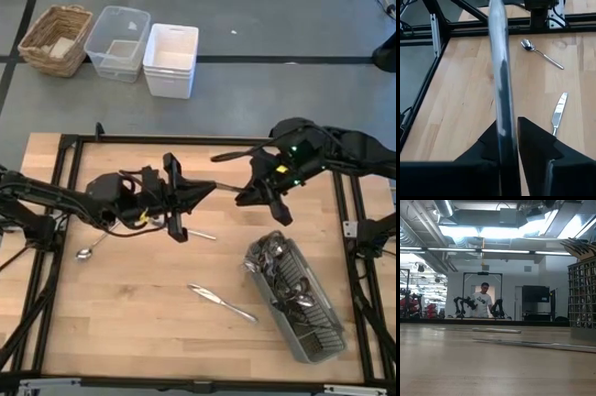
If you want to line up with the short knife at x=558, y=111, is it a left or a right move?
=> For the short knife at x=558, y=111, it's right.
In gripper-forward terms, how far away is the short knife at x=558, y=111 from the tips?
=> 31.9 centimetres ahead.
